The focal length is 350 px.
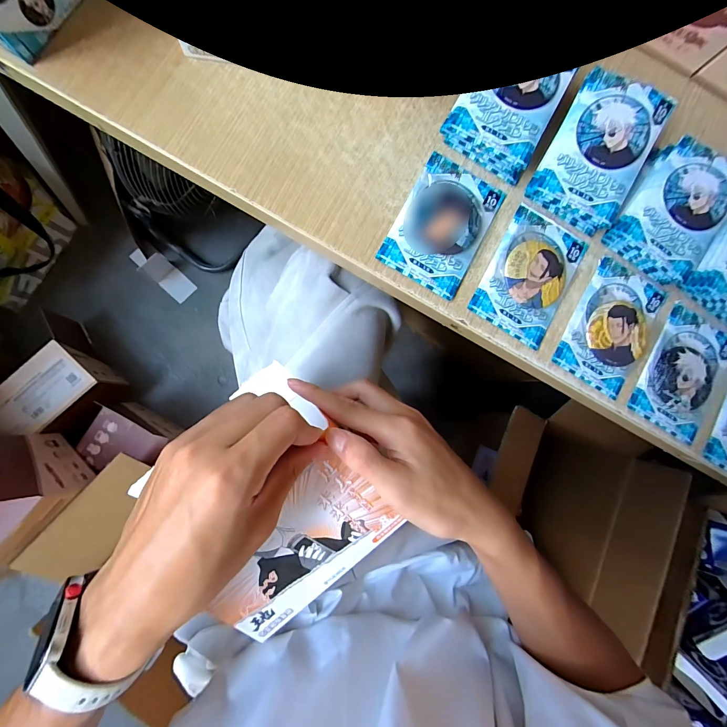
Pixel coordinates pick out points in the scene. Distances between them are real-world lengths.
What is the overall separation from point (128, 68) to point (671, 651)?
0.920 meters

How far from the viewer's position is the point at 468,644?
1.022 ft

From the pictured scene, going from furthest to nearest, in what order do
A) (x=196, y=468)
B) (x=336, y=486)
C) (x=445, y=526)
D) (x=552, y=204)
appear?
(x=552, y=204)
(x=336, y=486)
(x=445, y=526)
(x=196, y=468)

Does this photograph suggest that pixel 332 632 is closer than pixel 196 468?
No

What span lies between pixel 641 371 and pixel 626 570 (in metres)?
0.524

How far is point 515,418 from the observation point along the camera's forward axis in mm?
610

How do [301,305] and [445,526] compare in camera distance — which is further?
[301,305]

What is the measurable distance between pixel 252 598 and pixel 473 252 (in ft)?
1.066

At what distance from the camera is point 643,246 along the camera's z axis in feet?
0.929

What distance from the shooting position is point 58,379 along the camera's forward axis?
0.768m

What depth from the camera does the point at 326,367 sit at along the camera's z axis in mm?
336

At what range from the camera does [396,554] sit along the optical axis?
350 millimetres

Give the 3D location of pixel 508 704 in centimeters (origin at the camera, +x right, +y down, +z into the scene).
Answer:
(11.5, 27.1, 27.6)

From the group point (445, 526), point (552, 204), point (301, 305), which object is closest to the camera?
point (445, 526)

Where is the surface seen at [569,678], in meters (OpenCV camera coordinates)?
(0.158, 0.242, 0.267)

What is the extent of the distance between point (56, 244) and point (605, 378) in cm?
122.7

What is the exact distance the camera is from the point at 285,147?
10.60 inches

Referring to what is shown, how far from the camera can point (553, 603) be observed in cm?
25.6

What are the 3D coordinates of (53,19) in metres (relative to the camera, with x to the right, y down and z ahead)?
(-0.220, -0.244, 0.246)

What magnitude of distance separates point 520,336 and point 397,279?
0.111m

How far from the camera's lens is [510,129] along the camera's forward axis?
266 mm

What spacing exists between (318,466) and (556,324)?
0.749ft

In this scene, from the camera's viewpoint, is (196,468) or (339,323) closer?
(196,468)
